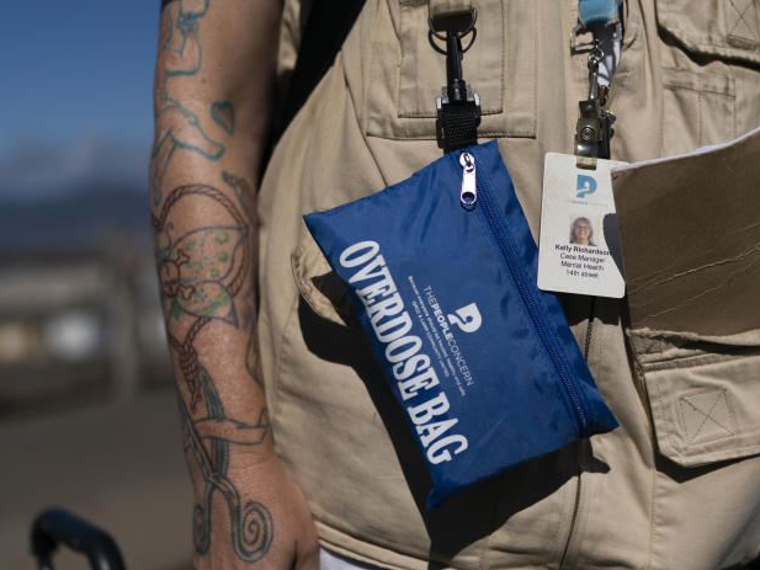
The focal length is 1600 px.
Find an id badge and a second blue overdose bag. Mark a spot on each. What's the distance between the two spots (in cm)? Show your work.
Id badge: at (579, 229), depth ≈ 96.1 cm
Second blue overdose bag: at (462, 319), depth ≈ 94.7 cm
Offset in the image plane ≈ 8.8 cm
Depth offset = 96.1 - 94.7 = 1.4 cm
Straight-line distance = sqrt(offset in the image plane^2 + depth offset^2) = sqrt(8.8^2 + 1.4^2) = 8.9 cm
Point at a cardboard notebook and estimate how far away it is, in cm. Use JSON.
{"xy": [715, 234], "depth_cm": 98.7}
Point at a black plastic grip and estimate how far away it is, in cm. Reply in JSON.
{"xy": [97, 561], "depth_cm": 125.6}
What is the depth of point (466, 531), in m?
0.989
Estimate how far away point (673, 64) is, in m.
0.984
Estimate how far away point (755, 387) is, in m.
1.008
